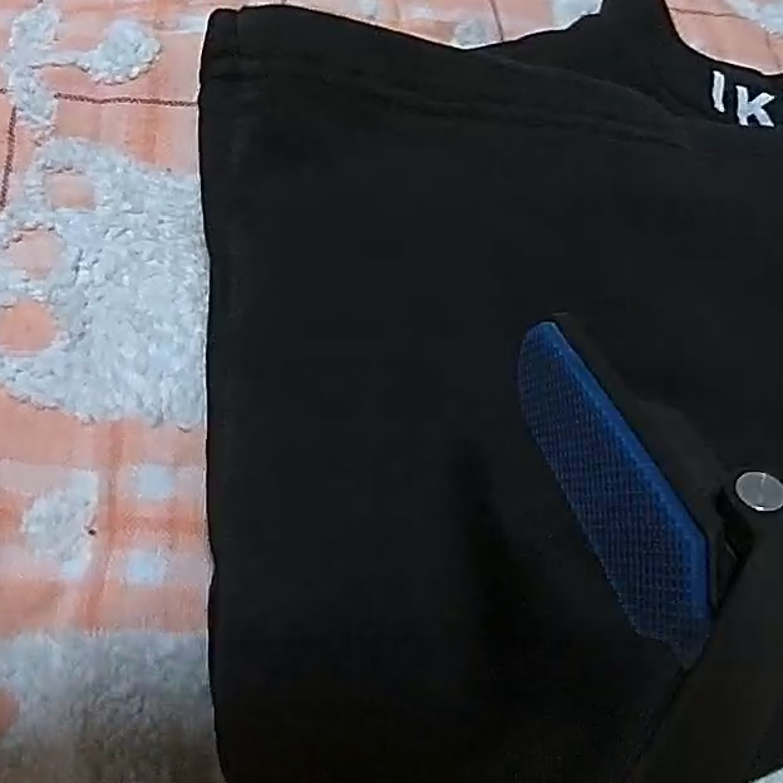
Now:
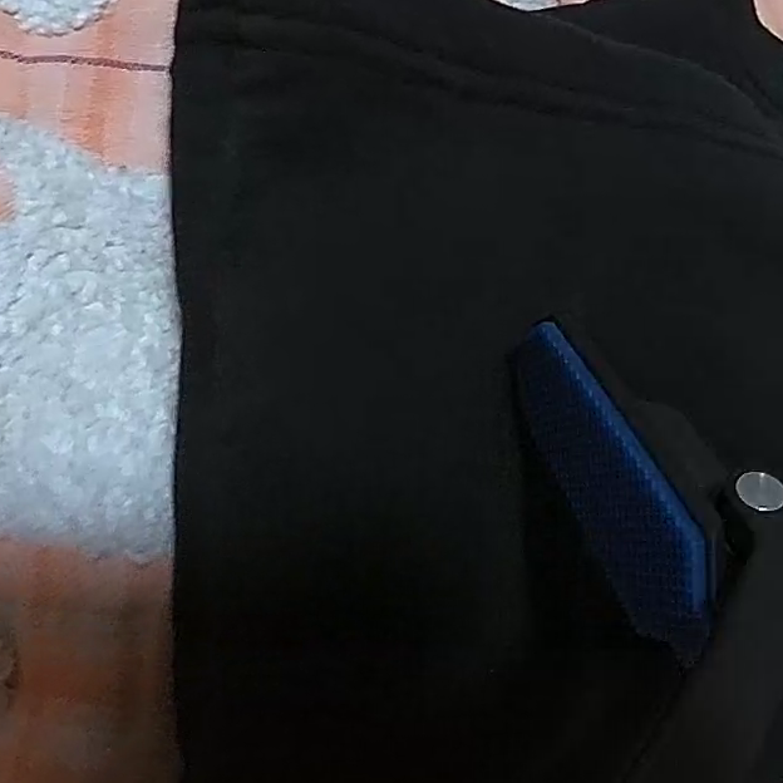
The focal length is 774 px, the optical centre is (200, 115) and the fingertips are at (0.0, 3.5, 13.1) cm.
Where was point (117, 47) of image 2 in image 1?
[162, 90]
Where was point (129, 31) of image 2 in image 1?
[170, 79]
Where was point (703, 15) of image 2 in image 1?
[621, 41]
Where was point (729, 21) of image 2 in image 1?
[646, 44]
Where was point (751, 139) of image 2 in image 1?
[657, 135]
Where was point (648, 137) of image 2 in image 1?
[552, 132]
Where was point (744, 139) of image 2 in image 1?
[651, 136]
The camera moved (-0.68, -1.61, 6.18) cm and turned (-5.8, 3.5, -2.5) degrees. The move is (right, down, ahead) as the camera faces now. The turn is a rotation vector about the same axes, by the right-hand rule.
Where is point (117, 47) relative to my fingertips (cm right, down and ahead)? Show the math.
Same point in image 1: (162, 90)
Lens distortion: small
Corrected for the turn = (162, 90) rotated by (5.8, -3.5, 2.5) degrees = (117, 8)
Disparity in y = 8 − 47 = -39 px
Pixels from centre = 8 − 115 = -107 px
Depth = (focal length × move down − pixels from centre × move ahead) ÷ disparity = (774 × (-1.61) − (-107) × 6.18) ÷ (-39) = (-1246.14 − (-661.26)) ÷ (-39) = -584.88 ÷ (-39) = 15.0 cm
Right of the camera = (x − centre x) × depth ÷ focal length = (117 − 200) × 15.0 ÷ 774 = -1.6 cm
Down from the camera = (y − centre y) × depth ÷ focal length = (47 − 115) × 15.0 ÷ 774 = -1.3 cm
Offset = (right, down, depth) − fingertips = (-1.6, -1.3, 15.0) − (0.0, 3.5, 13.1) = (-1.6, -4.8, 1.9) cm
If I closed now, would that point be between the fingertips? no
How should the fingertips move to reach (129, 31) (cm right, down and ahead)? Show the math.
Same point in image 1: (170, 79)
Lens distortion: small
Corrected for the turn = (170, 79) rotated by (5.8, -3.5, 2.5) degrees = (125, -3)
Disparity in y = -3 − 31 = -34 px
Pixels from centre = -3 − 115 = -118 px
Depth = (focal length × move down − pixels from centre × move ahead) ÷ disparity = (774 × (-1.61) − (-118) × 6.18) ÷ (-34) = (-1246.14 − (-729.24)) ÷ (-34) = -516.9 ÷ (-34) = 15.2 cm
Right of the camera = (x − centre x) × depth ÷ focal length = (129 − 200) × 15.2 ÷ 774 = -1.4 cm
Down from the camera = (y − centre y) × depth ÷ focal length = (31 − 115) × 15.2 ÷ 774 = -1.6 cm
Offset = (right, down, depth) − fingertips = (-1.4, -1.6, 15.2) − (0.0, 3.5, 13.1) = (-1.4, -5.1, 2.1) cm
If I closed now, would that point be between the fingertips? no
